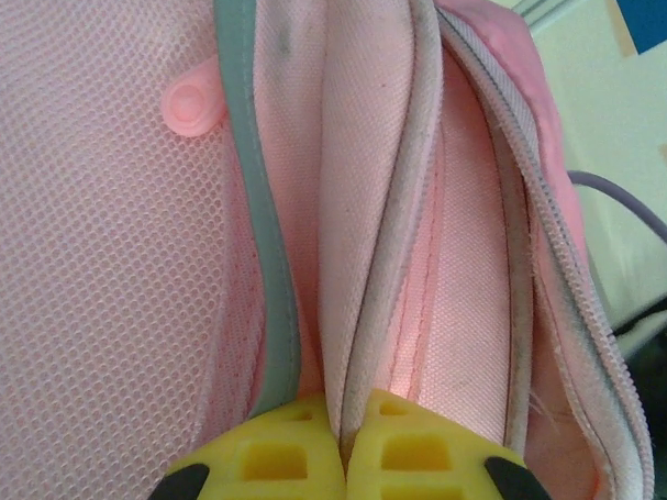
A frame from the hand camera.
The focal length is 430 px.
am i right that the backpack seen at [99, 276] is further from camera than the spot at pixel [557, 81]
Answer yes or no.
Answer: No
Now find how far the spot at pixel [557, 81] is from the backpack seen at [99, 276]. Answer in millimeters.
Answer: 673
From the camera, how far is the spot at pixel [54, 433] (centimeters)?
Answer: 8.5
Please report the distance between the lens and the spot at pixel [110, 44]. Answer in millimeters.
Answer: 94
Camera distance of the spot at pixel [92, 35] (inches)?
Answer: 3.7
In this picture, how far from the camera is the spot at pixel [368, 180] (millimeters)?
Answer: 75
